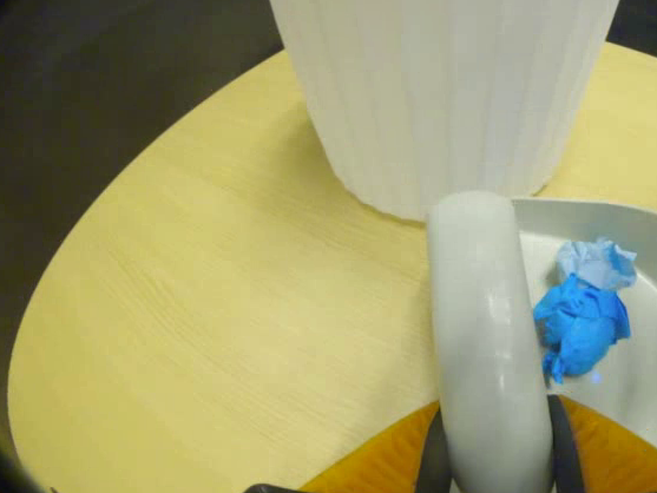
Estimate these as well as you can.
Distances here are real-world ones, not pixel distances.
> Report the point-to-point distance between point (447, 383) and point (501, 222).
Around 74mm
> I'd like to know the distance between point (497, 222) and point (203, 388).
Around 240mm
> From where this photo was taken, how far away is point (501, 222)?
Around 134mm
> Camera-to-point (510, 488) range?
Around 87mm
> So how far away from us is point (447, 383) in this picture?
Around 117mm
